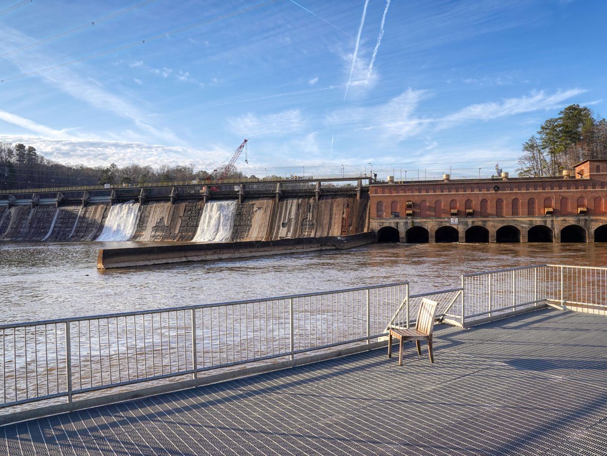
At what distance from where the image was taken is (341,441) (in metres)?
4.78

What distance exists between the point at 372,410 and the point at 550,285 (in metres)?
19.0

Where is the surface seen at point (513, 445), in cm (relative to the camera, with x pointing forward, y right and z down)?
(464, 219, 226)

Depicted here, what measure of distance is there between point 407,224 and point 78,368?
4798 centimetres

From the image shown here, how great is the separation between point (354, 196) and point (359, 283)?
36.4 metres

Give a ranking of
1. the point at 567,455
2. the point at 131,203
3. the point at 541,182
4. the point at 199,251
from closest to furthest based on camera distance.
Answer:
the point at 567,455 → the point at 199,251 → the point at 541,182 → the point at 131,203

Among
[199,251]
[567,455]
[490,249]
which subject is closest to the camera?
[567,455]

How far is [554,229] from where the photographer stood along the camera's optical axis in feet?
166

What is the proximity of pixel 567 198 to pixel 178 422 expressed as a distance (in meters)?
55.7

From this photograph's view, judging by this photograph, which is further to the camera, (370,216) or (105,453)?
(370,216)

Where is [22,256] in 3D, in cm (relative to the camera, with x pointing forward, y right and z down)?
(4177, -2615, 269)

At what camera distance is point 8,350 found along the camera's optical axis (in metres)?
11.4

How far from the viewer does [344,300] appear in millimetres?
18210

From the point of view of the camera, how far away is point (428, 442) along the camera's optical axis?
15.5ft

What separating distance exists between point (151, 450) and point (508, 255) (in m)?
36.9

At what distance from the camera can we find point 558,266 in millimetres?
11487

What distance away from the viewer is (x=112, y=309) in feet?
55.7

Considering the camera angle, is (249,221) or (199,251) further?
(249,221)

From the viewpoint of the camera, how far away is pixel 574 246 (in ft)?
147

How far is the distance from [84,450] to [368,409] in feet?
10.6

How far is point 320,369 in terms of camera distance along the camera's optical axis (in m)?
7.26

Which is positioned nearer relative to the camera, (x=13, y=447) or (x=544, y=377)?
(x=13, y=447)

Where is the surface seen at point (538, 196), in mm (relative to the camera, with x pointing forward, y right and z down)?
(51726, 27273, -3592)
